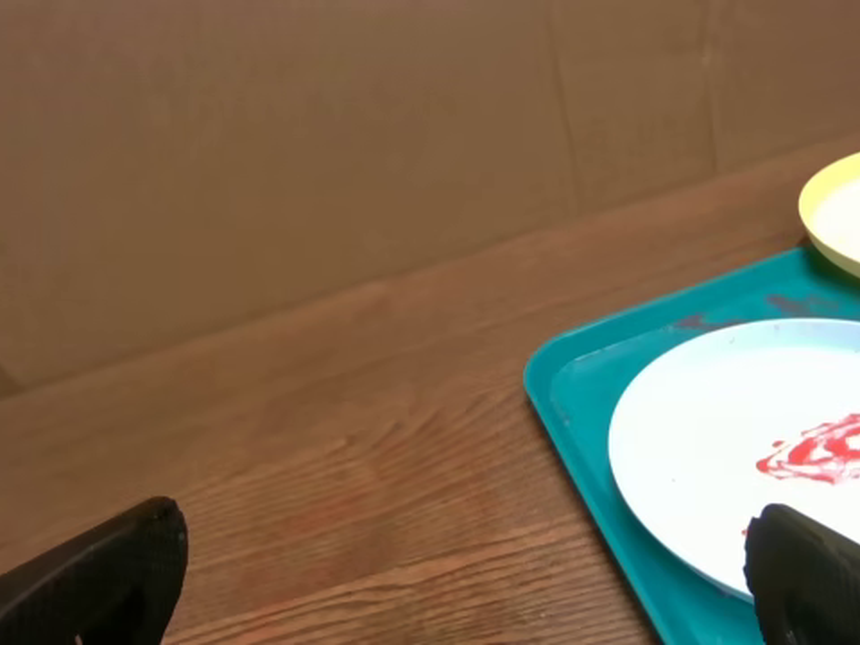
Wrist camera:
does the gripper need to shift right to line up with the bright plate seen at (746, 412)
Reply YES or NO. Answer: YES
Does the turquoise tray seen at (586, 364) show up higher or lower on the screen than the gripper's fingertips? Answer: higher
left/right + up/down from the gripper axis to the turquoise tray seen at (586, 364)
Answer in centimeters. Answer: right: 8.0 centimeters, down: 12.6 centimeters
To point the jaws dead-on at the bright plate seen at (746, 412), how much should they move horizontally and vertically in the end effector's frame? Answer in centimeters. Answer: right: 15.1 centimeters, down: 11.0 centimeters
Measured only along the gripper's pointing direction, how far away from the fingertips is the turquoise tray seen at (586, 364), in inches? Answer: 10.7 inches
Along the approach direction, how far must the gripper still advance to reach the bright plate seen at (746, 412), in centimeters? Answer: 19.2 centimeters
